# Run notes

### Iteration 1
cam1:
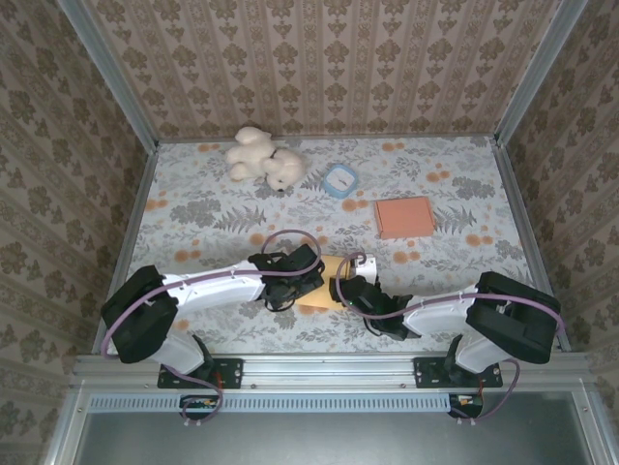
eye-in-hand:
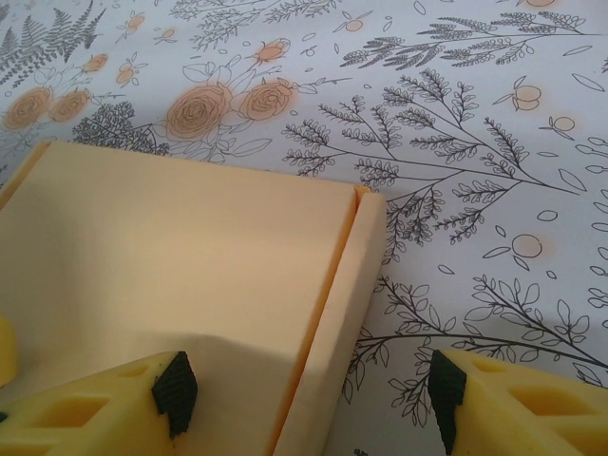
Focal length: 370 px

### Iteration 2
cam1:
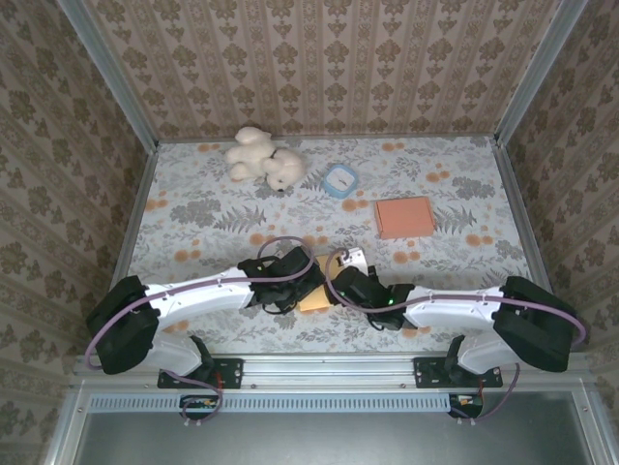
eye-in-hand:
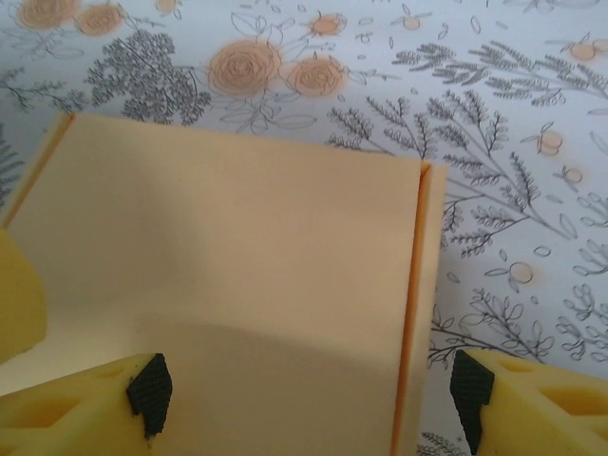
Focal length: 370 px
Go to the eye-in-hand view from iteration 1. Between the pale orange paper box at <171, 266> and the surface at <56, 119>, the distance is 200 mm.

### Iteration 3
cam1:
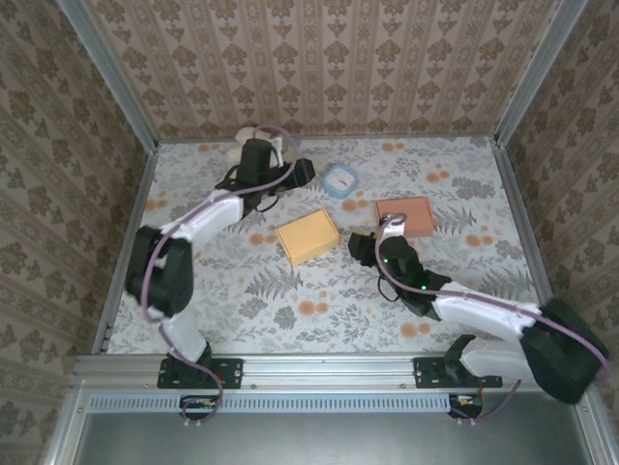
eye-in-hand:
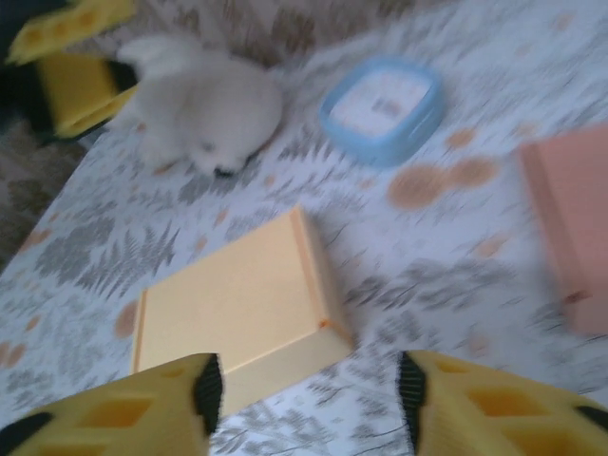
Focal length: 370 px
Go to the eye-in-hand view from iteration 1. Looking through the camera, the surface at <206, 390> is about 94 mm away.
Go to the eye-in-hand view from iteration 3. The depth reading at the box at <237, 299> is 249 mm.
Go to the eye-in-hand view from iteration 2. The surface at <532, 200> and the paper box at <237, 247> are 131 mm apart.
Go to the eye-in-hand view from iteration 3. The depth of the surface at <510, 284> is 216 mm.
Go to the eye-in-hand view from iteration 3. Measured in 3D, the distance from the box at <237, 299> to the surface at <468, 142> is 212 mm.
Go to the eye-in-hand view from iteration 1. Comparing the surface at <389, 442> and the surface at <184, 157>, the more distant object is the surface at <184, 157>.
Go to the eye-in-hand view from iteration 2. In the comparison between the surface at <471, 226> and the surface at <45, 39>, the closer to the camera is the surface at <471, 226>.
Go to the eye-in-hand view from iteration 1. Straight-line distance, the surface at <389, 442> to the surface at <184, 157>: 157 mm.
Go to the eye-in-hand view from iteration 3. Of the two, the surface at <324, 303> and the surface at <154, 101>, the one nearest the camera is the surface at <324, 303>.
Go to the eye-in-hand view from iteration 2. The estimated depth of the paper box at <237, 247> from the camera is 126 mm.
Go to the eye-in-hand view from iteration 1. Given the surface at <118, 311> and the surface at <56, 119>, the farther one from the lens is the surface at <56, 119>.
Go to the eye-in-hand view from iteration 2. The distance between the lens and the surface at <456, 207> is 166 mm.
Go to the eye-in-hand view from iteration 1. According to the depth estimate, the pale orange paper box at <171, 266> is 111 mm from the camera.
